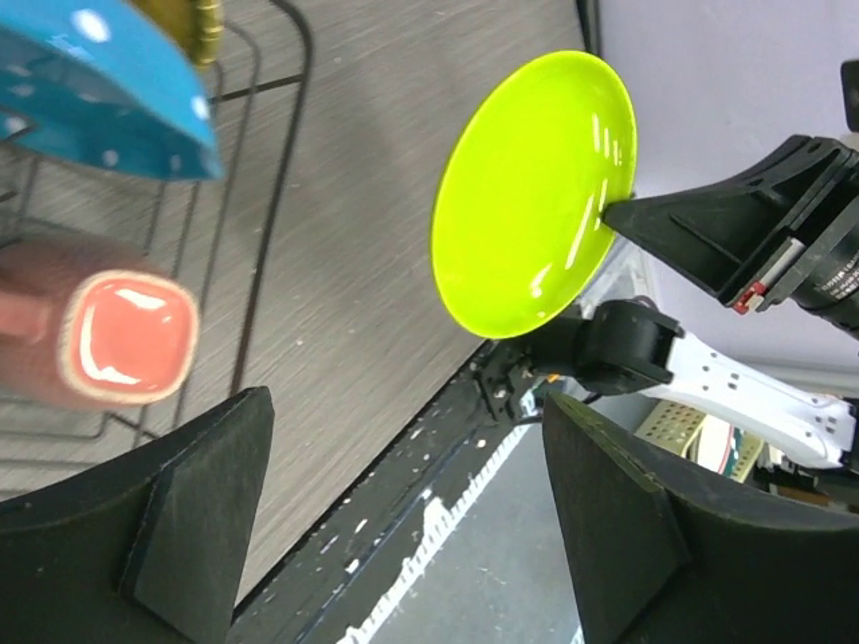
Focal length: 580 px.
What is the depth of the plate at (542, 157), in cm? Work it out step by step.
Real span ≈ 14.7 cm
Edge pixels: (467, 328), (601, 60)
Span in the image = √((601 − 467)² + (328 − 60)²) = 300 px
Distance from the camera = focal length × real span / span in the image = 580 × 14.7 / 300 = 28.4 cm
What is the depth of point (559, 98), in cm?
29.0
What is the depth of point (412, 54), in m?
0.484
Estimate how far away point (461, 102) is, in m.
0.533
